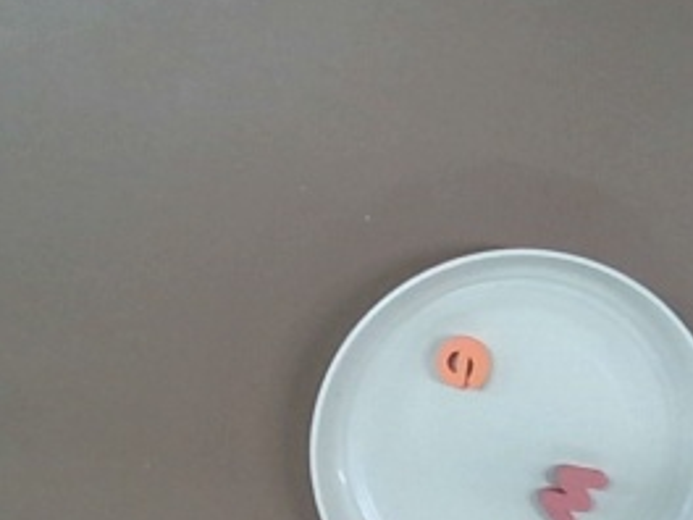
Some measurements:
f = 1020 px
Prompt: depth from camera for pixel (59, 450)
Answer in millimeters. Roughly is fine.
Response: 517 millimeters

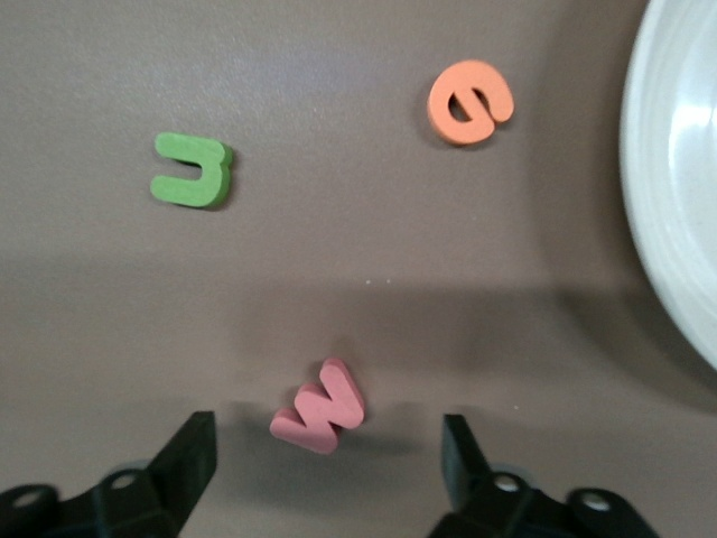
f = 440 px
Prompt: depth from camera for pixel (695, 185)
Answer in millimeters. Roughly is fine.
Response: 140 millimeters

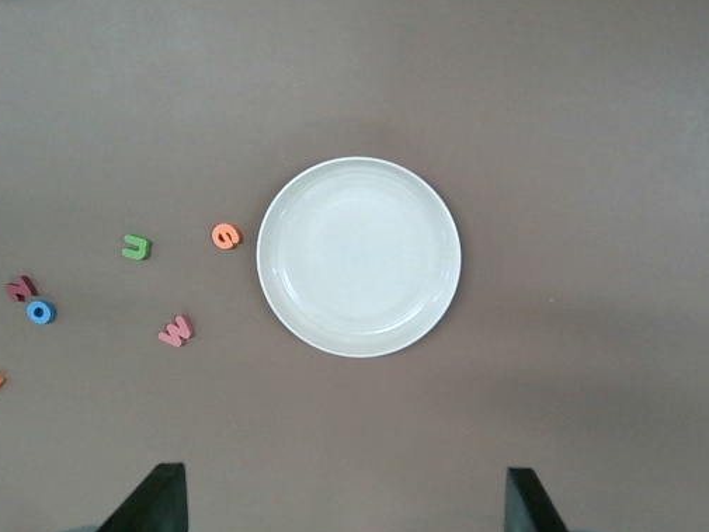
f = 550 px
Prompt: depth from camera for pixel (31, 302)
Answer in millimeters. Roughly is fine.
Response: 596 millimeters

